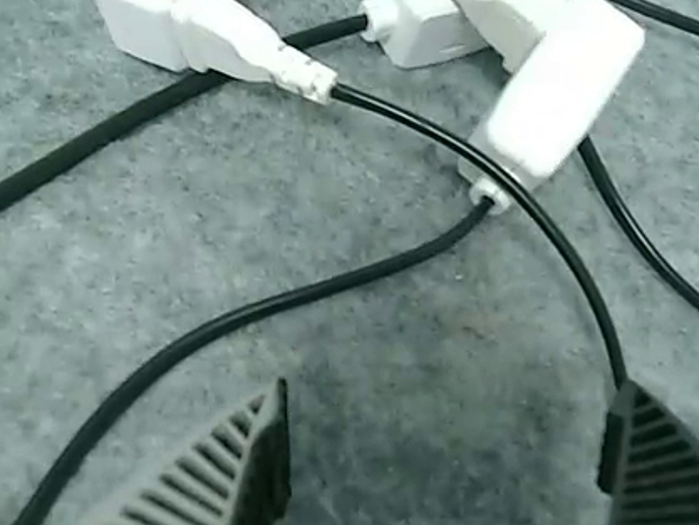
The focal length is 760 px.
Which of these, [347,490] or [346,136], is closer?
[347,490]

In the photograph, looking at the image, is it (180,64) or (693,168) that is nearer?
(180,64)

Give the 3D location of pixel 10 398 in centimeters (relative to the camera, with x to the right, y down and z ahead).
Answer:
(-6.8, 2.7, 15.3)

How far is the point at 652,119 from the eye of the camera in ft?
0.786

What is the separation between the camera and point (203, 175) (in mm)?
187

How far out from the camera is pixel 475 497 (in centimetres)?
16.8

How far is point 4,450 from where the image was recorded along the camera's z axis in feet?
0.488

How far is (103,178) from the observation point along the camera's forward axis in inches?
7.08

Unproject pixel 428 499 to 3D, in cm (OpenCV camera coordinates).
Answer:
(1.7, 5.2, 16.5)

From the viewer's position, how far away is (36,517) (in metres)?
0.143

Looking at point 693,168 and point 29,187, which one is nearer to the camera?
point 29,187

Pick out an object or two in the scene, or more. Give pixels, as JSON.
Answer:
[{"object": "black cord", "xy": [253, 316]}]

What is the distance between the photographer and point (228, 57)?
180 millimetres

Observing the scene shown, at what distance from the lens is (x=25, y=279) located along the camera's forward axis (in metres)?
0.165

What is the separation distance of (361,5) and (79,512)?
0.480ft

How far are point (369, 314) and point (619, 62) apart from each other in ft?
0.277

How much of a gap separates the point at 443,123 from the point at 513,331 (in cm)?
6.4

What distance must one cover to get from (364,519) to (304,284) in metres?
0.055
